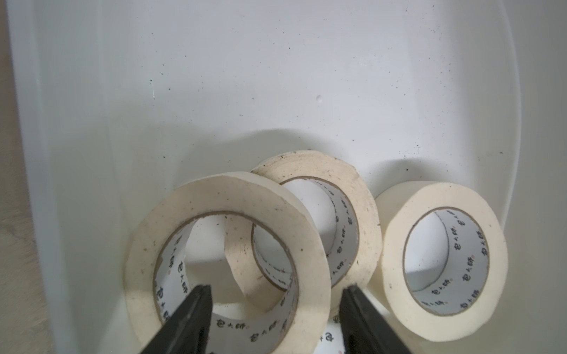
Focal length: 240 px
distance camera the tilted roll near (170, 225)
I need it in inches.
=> 5.0in
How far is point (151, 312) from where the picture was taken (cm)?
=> 13.0cm
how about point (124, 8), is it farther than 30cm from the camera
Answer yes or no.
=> no
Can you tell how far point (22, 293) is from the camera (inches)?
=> 6.7in
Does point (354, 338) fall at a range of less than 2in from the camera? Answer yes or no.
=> no
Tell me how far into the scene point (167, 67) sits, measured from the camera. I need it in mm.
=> 181mm
